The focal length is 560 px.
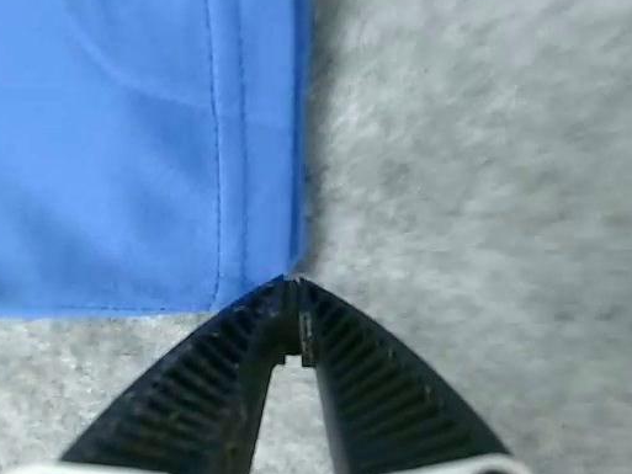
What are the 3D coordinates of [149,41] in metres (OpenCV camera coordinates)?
(-0.036, -0.042, 0.120)

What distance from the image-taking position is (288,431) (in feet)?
0.56

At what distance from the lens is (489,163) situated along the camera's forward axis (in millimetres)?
134

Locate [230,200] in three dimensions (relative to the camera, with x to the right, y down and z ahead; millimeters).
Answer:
(-20, -9, 134)

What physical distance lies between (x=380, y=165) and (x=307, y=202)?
0.02m

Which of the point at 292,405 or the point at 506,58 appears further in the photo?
the point at 292,405

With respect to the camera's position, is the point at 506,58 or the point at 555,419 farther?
the point at 555,419

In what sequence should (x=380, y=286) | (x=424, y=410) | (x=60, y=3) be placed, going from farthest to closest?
(x=380, y=286)
(x=60, y=3)
(x=424, y=410)

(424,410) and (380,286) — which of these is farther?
(380,286)

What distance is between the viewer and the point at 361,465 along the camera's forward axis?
8.3 centimetres

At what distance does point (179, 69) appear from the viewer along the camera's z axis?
0.12 metres

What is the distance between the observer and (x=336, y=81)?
12.6 cm

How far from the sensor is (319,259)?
5.69 inches

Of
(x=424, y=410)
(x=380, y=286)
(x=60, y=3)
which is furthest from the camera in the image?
(x=380, y=286)

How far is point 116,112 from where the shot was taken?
0.415 ft

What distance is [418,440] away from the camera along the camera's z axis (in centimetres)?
8.7

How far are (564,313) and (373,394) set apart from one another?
0.08 meters

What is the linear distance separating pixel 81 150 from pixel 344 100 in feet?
0.20

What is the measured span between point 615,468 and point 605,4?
0.444ft

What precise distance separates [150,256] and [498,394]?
10.4 cm

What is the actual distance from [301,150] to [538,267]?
68 millimetres

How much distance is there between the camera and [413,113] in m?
0.13

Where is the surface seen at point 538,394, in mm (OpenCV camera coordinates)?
(63, 45, 160)
